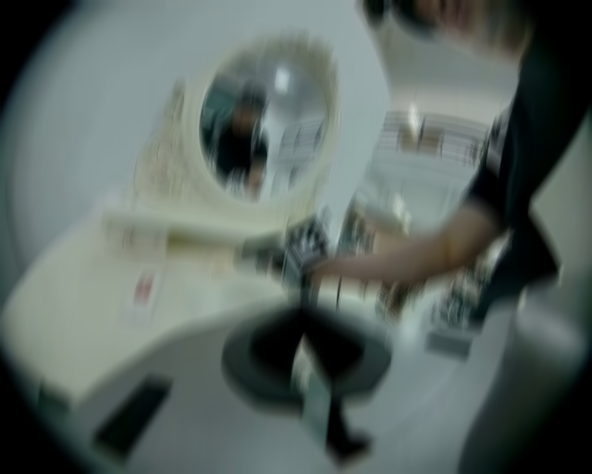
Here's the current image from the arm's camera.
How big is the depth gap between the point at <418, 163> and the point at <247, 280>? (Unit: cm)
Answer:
150.8 centimetres
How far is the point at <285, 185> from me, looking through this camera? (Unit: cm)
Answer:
55.1 centimetres
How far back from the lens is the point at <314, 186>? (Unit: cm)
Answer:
58.6 centimetres
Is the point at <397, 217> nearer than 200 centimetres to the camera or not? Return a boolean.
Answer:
false
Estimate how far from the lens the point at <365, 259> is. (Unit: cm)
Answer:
22.0 centimetres
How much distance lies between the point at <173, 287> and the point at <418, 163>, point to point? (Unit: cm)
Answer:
319.8 centimetres
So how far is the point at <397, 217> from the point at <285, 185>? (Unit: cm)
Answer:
462.0 centimetres
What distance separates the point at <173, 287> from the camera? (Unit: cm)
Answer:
21.3 centimetres
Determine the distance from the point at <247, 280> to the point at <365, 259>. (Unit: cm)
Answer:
28.8 centimetres
